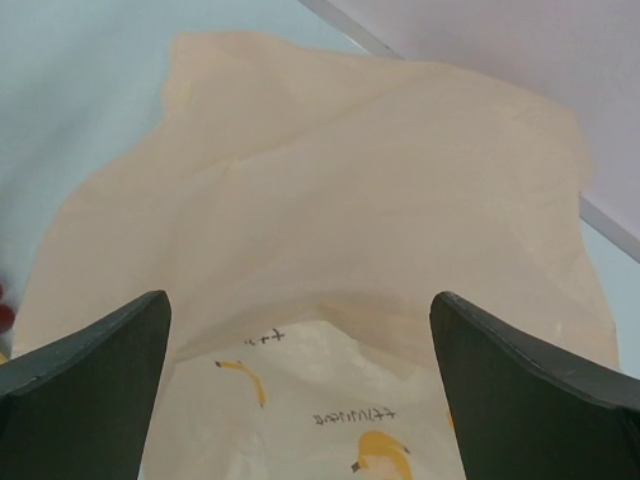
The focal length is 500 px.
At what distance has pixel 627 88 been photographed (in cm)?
42.0

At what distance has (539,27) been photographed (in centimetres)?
41.7

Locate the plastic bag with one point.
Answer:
(361, 230)

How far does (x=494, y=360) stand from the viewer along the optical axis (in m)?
0.102

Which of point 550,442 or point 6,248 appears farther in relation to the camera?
point 6,248

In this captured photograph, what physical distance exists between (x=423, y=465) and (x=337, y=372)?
0.343 feet

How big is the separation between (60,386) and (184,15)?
43.4cm

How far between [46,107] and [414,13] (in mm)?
333

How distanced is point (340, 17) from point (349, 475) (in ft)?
1.375

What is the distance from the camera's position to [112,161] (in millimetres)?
373

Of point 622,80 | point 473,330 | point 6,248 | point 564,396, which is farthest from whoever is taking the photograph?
point 622,80

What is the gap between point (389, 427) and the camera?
0.389 meters

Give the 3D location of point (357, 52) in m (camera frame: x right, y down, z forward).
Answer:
(0.036, -0.182, 0.486)

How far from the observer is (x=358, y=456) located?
37.2 centimetres

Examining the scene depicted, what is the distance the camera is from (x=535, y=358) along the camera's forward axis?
93 mm

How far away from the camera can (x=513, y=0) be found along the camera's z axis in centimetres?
41.0

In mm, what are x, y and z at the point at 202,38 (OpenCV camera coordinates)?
(-97, -166, 407)

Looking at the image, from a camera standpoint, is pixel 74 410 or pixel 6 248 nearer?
pixel 74 410
